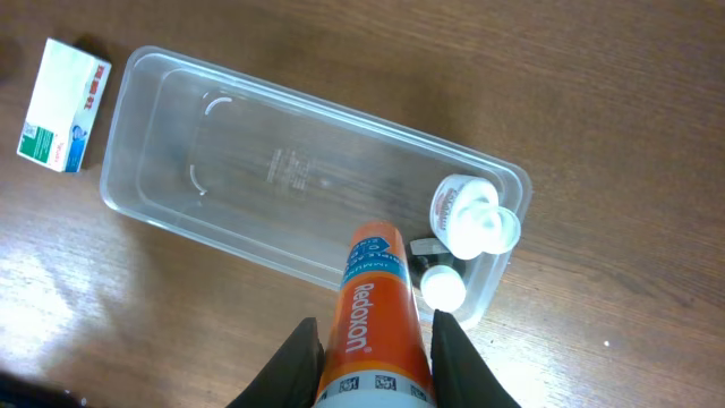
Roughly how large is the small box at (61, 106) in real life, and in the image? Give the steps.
Physical size ≈ 12.0 cm
Edge pixels: (44, 164), (80, 49)
Size in pixels = sqrt((80 - 44)^2 + (164 - 49)^2) = 121 px
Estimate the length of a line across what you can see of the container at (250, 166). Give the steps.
Physical size ≈ 13.6 cm
Edge pixels: (282, 271), (337, 106)
Size in pixels = sqrt((337 - 282)^2 + (271 - 106)^2) = 174 px
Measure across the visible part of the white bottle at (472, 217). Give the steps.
Physical size ≈ 5.2 cm
Edge pixels: (441, 241), (498, 199)
Size in pixels = sqrt((498 - 441)^2 + (241 - 199)^2) = 71 px
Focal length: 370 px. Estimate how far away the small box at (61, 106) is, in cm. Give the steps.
Distance from the camera = focal length * physical size / size in pixels = 370 * 12.0 / 121 = 36.7 cm
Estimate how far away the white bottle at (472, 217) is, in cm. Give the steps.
Distance from the camera = focal length * physical size / size in pixels = 370 * 5.2 / 71 = 27.1 cm
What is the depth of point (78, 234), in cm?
40.5
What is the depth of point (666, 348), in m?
0.369
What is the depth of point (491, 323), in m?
0.380
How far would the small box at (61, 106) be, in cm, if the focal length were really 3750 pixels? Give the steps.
Distance from the camera = focal length * physical size / size in pixels = 3750 * 12.0 / 121 = 371.9 cm
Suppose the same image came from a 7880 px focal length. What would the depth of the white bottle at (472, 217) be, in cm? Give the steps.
Distance from the camera = focal length * physical size / size in pixels = 7880 * 5.2 / 71 = 577.1 cm
